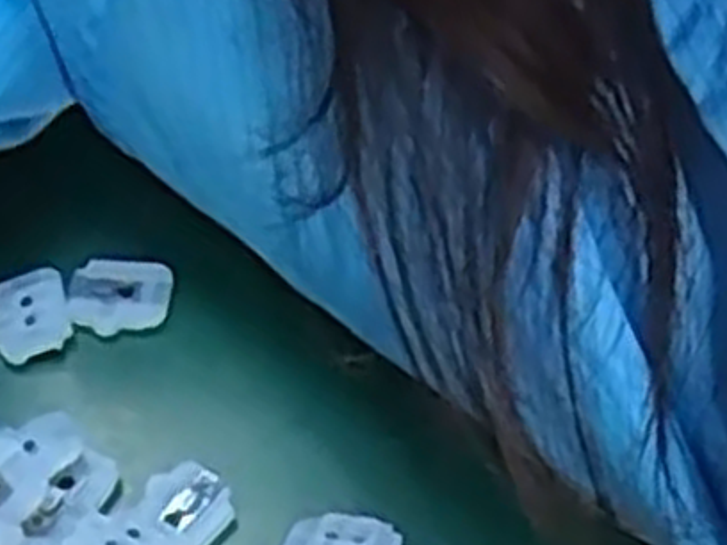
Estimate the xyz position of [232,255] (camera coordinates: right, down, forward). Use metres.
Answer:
(-0.029, -0.004, 0.299)

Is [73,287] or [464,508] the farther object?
[73,287]

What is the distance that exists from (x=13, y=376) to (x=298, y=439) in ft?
0.21

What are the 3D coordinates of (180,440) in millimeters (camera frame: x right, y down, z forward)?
(-38, 35, 278)

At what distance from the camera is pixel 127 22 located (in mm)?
246

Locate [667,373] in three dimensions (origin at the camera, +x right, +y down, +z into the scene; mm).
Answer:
(49, 16, 215)

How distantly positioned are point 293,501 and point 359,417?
0.075 feet

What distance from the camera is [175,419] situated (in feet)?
0.92

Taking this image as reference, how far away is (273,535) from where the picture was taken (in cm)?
26.5

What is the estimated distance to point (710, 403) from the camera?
8.57 inches

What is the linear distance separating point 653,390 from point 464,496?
0.07 metres

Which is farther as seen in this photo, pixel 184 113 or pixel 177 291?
pixel 177 291

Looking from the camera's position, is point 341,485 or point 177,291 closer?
point 341,485

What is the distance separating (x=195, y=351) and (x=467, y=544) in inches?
2.85

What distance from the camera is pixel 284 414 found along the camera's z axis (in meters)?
0.28

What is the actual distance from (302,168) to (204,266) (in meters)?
0.07

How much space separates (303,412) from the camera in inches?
11.04

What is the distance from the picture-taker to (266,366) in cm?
28.7

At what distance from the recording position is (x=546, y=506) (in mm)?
267

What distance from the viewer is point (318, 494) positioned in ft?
0.88

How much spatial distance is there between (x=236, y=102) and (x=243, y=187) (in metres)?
0.02
